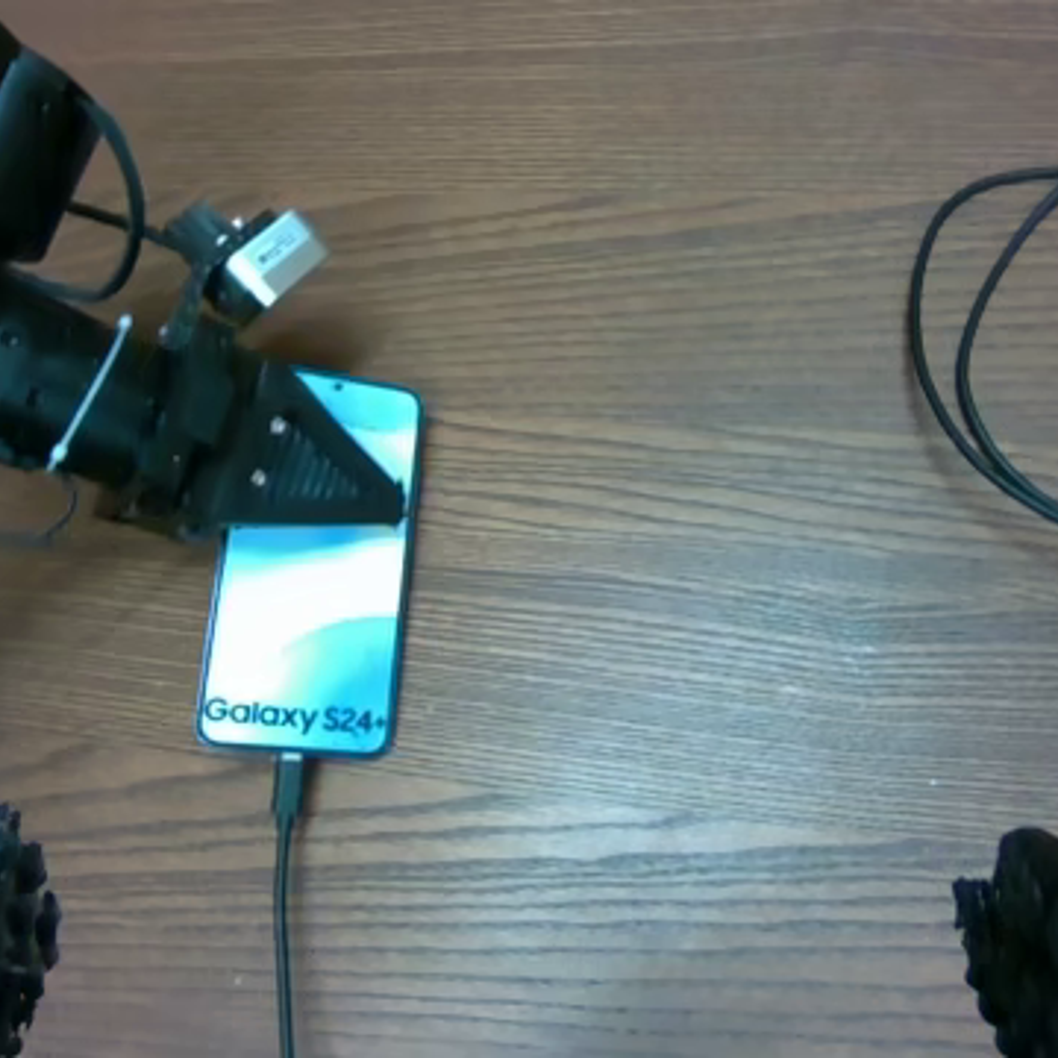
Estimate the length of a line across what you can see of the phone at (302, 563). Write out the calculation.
Actual span ≈ 7.6 cm
Opposite edges: (222, 553), (406, 576)
Span in pixels = √((406 - 222)² + (576 - 553)²) = 185 px
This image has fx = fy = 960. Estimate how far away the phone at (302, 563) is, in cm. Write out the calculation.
Distance from the camera = focal length · actual span / span in pixels = 960 · 7.6 / 185 = 39.4 cm
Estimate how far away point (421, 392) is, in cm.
44.0
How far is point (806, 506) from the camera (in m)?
0.396
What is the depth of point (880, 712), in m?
0.366
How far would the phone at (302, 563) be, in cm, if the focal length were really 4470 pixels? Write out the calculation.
Distance from the camera = focal length · actual span / span in pixels = 4470 · 7.6 / 185 = 183.6 cm
